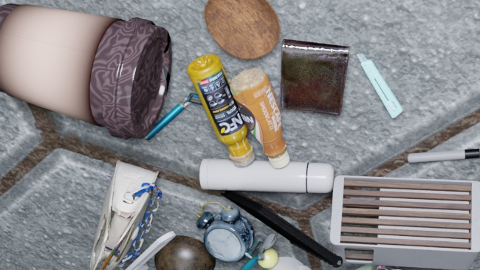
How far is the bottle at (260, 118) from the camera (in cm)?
106.1
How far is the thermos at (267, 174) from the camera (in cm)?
113.9
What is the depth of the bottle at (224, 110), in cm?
106.4
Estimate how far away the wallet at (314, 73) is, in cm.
101.5
